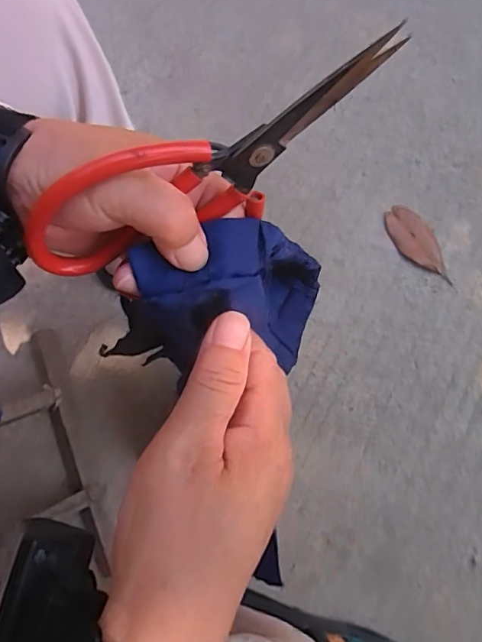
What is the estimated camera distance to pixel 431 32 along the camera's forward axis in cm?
79.0

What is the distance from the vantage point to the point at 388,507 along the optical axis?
2.327ft

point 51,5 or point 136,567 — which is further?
point 51,5

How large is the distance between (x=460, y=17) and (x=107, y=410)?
2.971 ft

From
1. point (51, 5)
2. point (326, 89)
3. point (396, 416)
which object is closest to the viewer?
point (326, 89)

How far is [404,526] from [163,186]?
634mm

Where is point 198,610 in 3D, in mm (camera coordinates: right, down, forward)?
(-15, 93, 191)

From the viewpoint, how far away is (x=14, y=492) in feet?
2.335

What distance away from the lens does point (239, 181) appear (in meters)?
0.222

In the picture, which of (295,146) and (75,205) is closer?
(75,205)

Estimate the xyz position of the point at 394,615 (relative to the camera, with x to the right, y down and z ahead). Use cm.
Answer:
(18.4, 33.9, 69.4)

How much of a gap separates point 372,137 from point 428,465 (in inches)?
19.28

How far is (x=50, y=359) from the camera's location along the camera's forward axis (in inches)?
28.40

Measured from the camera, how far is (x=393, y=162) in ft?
2.499

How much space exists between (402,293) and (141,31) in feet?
2.162

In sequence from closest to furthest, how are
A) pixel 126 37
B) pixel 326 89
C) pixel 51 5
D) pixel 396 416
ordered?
1. pixel 326 89
2. pixel 51 5
3. pixel 396 416
4. pixel 126 37

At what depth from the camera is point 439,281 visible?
2.416ft

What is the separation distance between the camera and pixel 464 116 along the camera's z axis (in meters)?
0.766

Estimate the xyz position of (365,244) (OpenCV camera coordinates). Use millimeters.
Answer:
(187, -124, 734)

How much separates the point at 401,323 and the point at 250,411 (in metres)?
0.550

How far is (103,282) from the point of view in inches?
29.19

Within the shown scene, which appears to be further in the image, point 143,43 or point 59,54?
point 143,43

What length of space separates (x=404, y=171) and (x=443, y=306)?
8.63 inches
